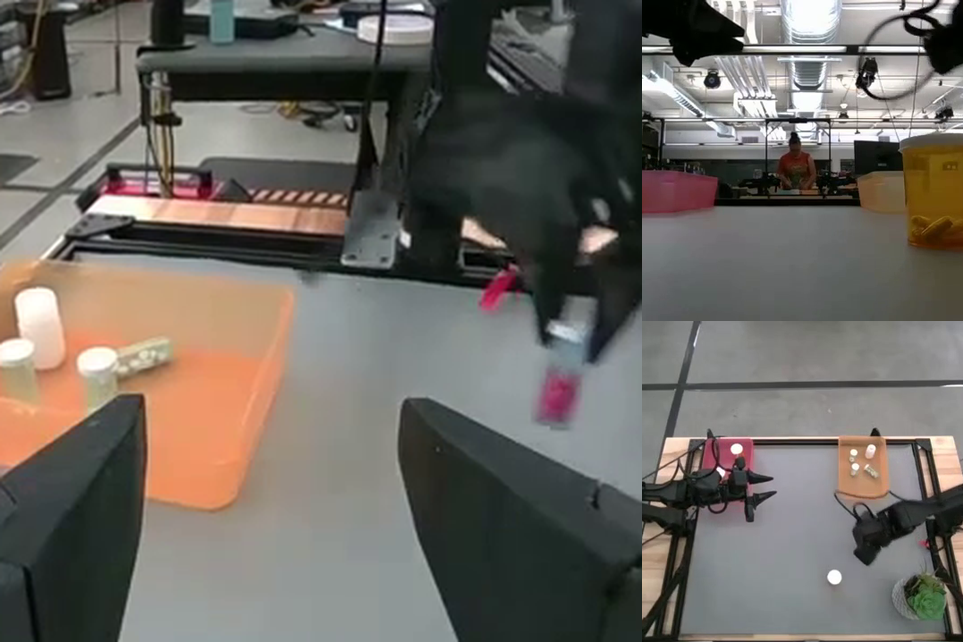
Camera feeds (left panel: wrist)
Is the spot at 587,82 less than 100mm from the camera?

No.

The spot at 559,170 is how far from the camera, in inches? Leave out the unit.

13.2

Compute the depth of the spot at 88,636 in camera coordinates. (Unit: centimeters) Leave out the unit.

7.2

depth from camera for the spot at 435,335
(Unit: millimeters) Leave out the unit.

607

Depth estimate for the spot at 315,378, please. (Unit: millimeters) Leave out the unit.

550

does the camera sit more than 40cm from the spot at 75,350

Yes.

